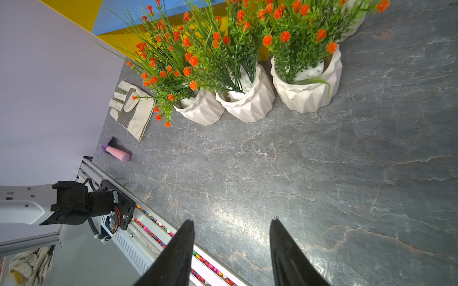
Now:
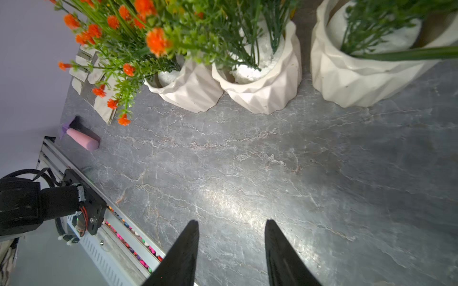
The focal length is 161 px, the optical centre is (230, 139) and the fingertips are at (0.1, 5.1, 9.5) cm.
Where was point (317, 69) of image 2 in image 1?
[278, 91]
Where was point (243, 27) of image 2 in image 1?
[230, 73]
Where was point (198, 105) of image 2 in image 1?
[208, 119]
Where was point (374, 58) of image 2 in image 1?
[297, 83]
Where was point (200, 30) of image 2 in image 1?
[208, 77]
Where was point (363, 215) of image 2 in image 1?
[319, 182]
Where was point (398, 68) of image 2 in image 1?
[310, 87]
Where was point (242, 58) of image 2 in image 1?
[232, 87]
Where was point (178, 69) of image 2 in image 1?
[194, 96]
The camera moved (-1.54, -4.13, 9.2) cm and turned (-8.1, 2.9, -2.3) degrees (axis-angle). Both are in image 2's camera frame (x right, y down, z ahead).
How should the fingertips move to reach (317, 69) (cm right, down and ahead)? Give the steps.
In image 1: (278, 91)
Lens distortion: small
Without the rotation = (278, 91) rotated by (8.1, -2.9, 2.3) degrees = (274, 68)
Parallax in x = 274 − 317 = -43 px
Pixels from centre = 274 − 230 = 44 px
Depth = (focal length × move right − pixels from centre × move ahead) / parallax = (161 × (-1.54) − 44 × 9.2) / (-43) = (-247.94 − 404.8) / (-43) = -652.74 / (-43) = 15.2 cm
Right of the camera ≈ 8.2 cm
Down from the camera ≈ -6.1 cm
From the fingertips = (right, down, depth) − fingertips = (8.2, -6.1, 15.2) − (0.1, 5.1, 9.5) = (8.1, -11.2, 5.7) cm
Between the fingers? no
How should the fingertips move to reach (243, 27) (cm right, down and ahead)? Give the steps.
In image 1: (230, 73)
Lens distortion: small
Without the rotation = (230, 73) rotated by (8.1, -2.9, 2.3) degrees = (225, 44)
Parallax in x = 225 − 243 = -18 px
Pixels from centre = 225 − 230 = -5 px
Depth = (focal length × move right − pixels from centre × move ahead) / parallax = (161 × (-1.54) − (-5) × 9.2) / (-18) = (-247.94 − (-46)) / (-18) = -201.94 / (-18) = 11.2 cm
Right of the camera ≈ 1.0 cm
Down from the camera ≈ -7.3 cm
From the fingertips = (right, down, depth) − fingertips = (1.0, -7.3, 11.2) − (0.1, 5.1, 9.5) = (0.9, -12.4, 1.7) cm
Between the fingers? no
